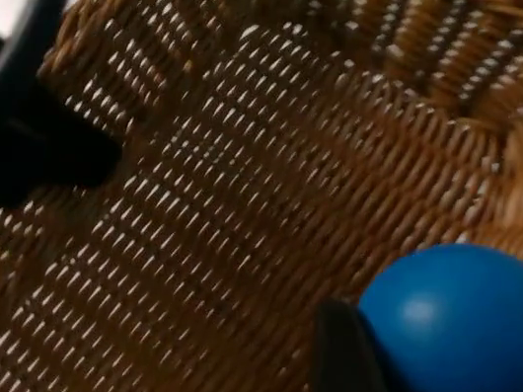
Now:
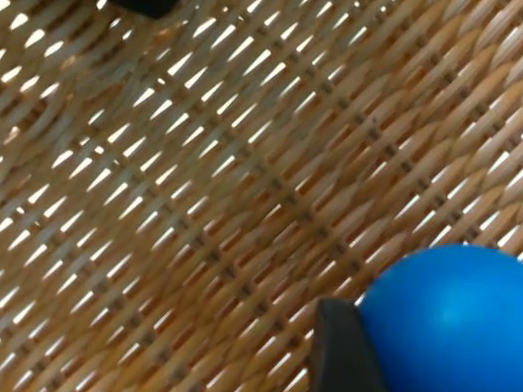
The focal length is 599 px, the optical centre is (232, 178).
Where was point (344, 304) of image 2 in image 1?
on the gripper
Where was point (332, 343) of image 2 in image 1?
on the gripper
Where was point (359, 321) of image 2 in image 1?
on the gripper
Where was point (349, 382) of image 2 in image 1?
on the gripper
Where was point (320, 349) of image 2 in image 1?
on the gripper
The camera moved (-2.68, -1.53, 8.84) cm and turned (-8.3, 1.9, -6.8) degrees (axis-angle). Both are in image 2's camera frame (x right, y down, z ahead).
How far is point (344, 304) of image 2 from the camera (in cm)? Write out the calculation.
Match in image 1: it moves with the camera, so can't triangulate
Depth by eye ~ 11.3 cm
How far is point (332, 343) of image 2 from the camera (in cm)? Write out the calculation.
Match in image 1: it moves with the camera, so can't triangulate
Depth by eye ~ 9.6 cm
